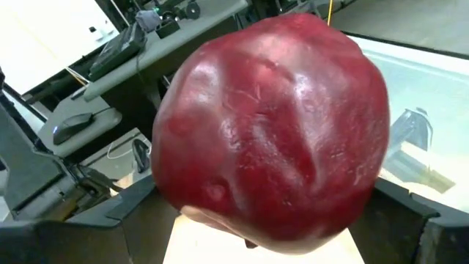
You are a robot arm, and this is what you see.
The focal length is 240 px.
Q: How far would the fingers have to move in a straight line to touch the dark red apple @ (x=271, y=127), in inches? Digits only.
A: 1.9
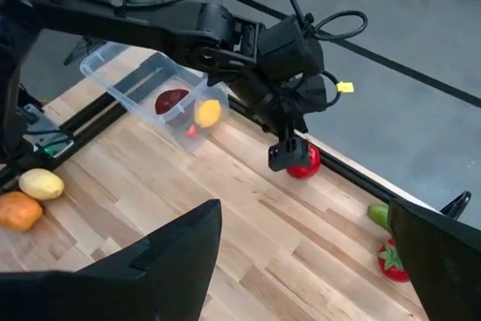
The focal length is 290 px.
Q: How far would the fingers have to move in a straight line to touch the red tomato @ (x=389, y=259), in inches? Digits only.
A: 15.5
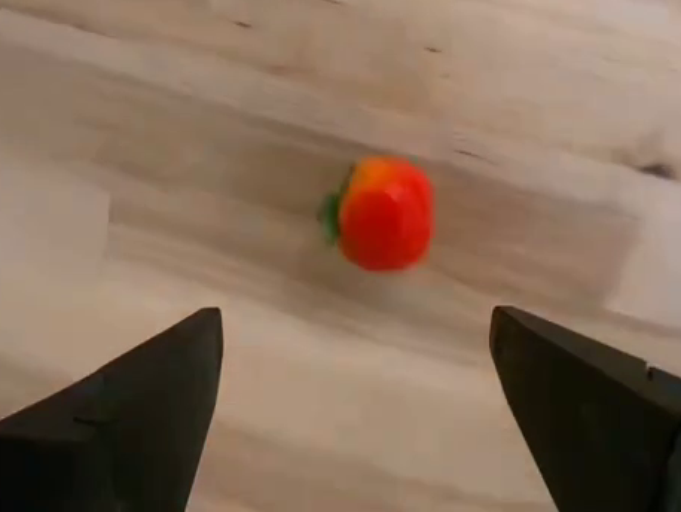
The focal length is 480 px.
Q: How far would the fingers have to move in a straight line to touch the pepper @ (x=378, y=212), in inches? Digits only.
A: 1.3
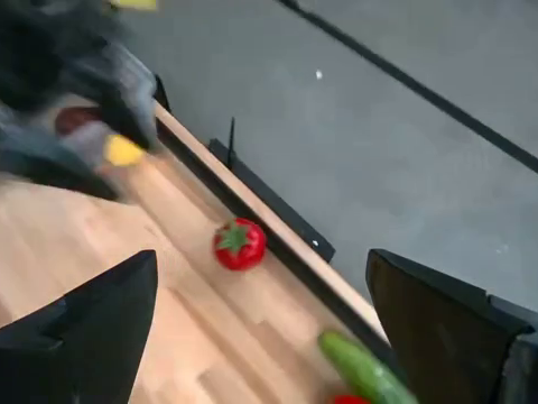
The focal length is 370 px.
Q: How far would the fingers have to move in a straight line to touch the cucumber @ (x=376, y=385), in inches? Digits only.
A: 14.9
